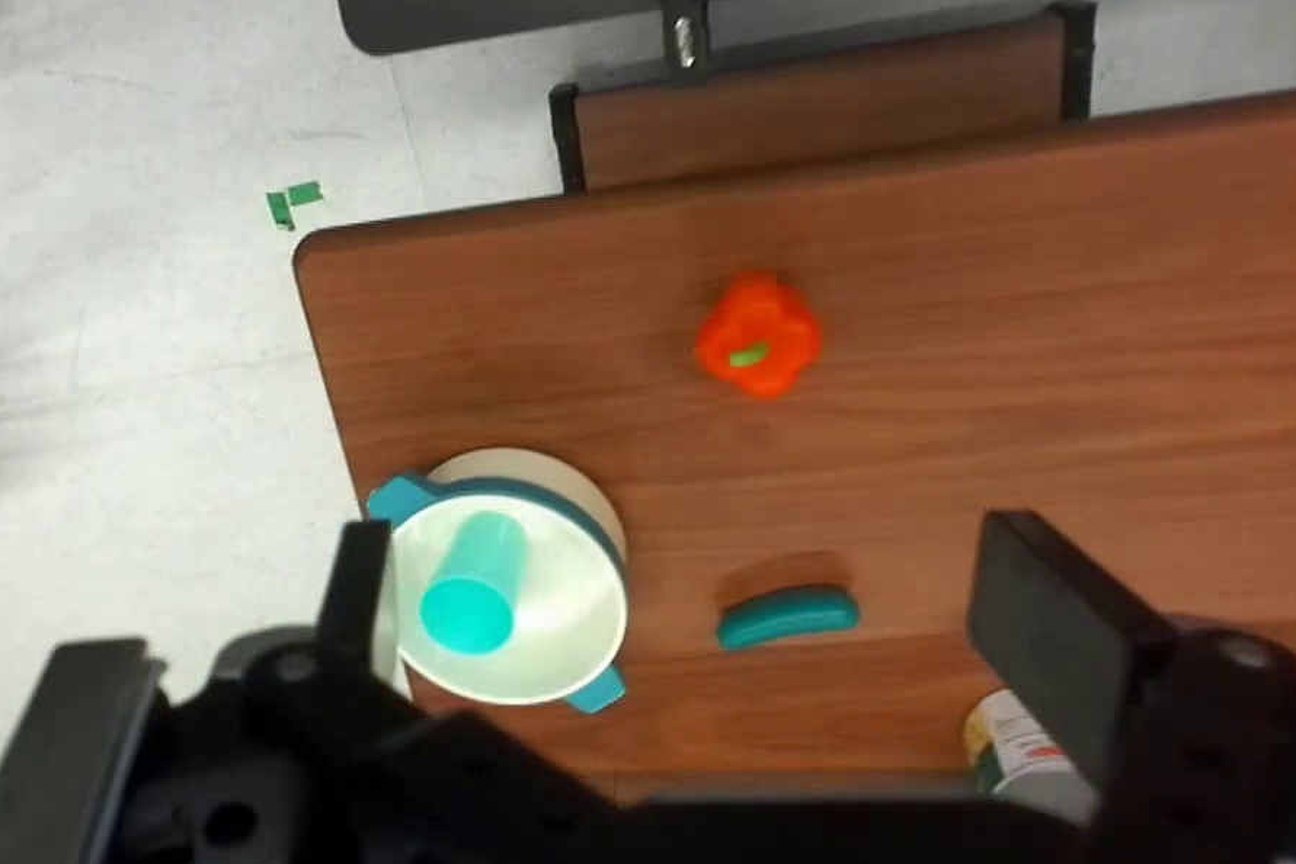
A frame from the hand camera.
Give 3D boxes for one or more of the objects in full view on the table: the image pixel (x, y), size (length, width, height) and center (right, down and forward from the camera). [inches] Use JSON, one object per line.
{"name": "orange bell pepper", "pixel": [761, 333], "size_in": [1.7, 1.5, 2.8], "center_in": [1.8, -1.9, 18.3]}
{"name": "teal cylindrical object", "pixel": [792, 611], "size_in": [2.8, 0.8, 0.8], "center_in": [2.7, 3.7, 22.2]}

